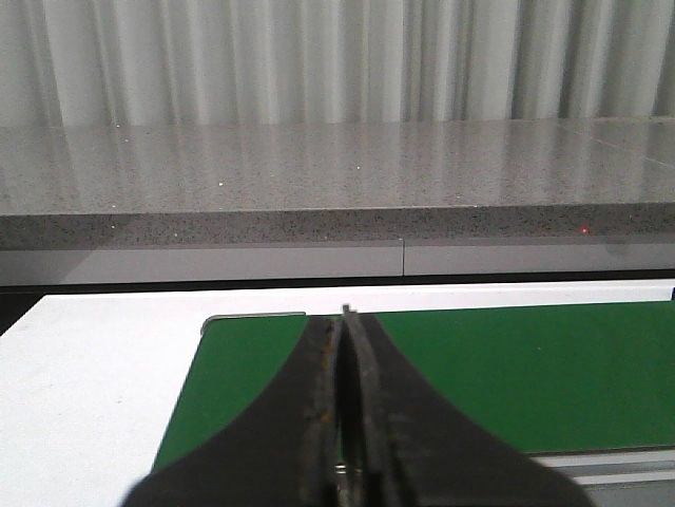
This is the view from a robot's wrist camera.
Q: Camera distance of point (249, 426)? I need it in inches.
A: 2.8 inches
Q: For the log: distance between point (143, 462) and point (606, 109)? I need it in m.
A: 1.099 metres
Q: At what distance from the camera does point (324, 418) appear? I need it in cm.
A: 7.2 centimetres
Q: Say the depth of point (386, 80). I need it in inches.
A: 40.6 inches
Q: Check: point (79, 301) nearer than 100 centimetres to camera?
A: yes
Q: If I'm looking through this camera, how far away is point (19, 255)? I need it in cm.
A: 58.0 centimetres
